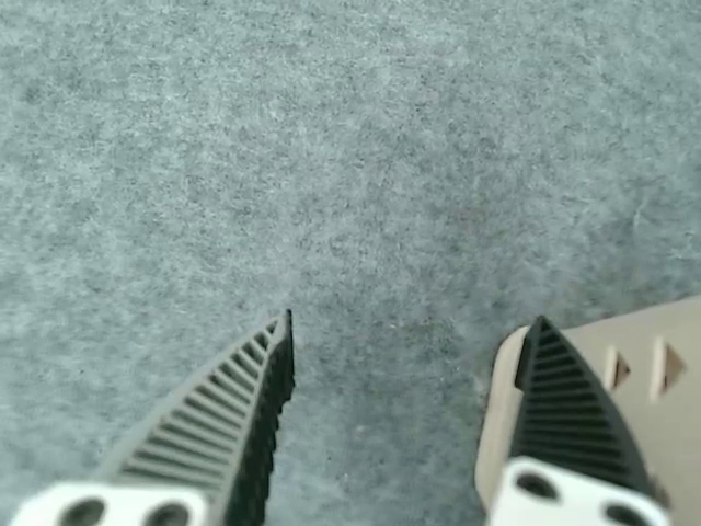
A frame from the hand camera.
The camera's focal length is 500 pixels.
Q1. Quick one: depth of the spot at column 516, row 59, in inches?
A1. Looks like 8.8in.

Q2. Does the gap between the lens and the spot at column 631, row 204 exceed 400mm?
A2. no

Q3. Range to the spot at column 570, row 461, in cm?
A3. Close to 9.1cm.

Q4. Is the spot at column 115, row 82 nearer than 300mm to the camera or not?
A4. yes

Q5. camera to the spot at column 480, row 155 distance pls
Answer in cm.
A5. About 21.3cm from the camera.

